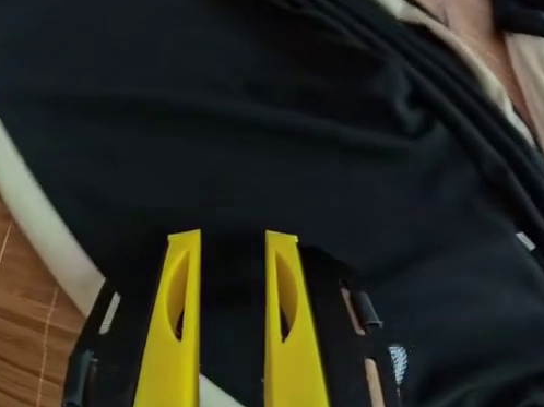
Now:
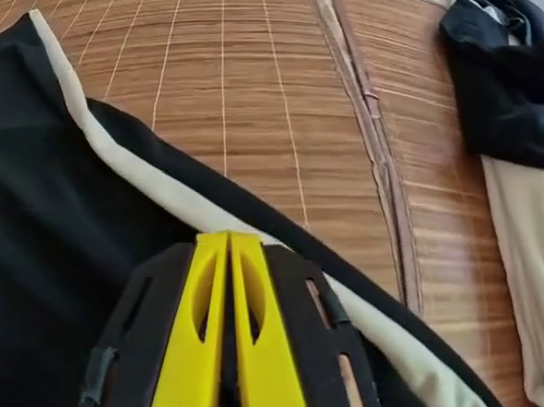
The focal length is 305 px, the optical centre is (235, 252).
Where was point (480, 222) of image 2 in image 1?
[504, 58]
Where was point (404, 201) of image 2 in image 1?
[455, 21]
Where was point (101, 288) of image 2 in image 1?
out of view
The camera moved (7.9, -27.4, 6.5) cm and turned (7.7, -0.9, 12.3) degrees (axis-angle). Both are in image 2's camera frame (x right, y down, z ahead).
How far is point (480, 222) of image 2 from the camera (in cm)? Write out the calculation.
In image 1: (504, 58)
Lens distortion: too large to triangulate
Estimated depth ≈ 23.9 cm
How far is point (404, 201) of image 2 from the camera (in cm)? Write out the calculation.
In image 1: (455, 21)
Lens distortion: too large to triangulate
Estimated depth ≈ 24.2 cm
